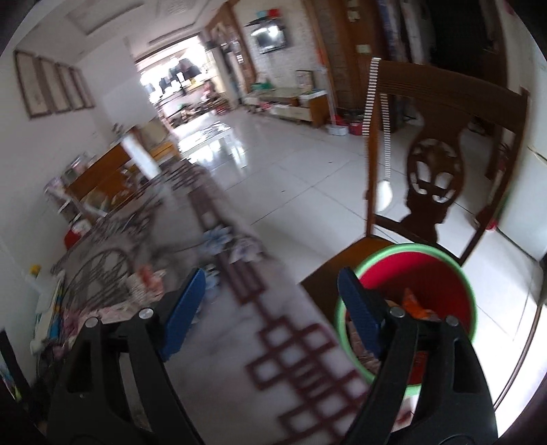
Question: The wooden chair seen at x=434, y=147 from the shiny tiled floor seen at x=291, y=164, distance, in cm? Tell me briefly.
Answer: Somewhere around 159 cm.

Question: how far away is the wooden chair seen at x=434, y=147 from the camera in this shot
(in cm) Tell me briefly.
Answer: Estimated at 35 cm.

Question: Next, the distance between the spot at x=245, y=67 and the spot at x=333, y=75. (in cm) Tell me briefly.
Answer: Close to 221 cm.

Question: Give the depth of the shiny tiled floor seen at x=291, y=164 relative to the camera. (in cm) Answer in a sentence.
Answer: Its depth is about 190 cm.

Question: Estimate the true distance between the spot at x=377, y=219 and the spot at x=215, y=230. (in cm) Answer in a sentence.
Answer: I'd say 49 cm.

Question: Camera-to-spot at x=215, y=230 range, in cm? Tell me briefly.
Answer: Depth: 37 cm.

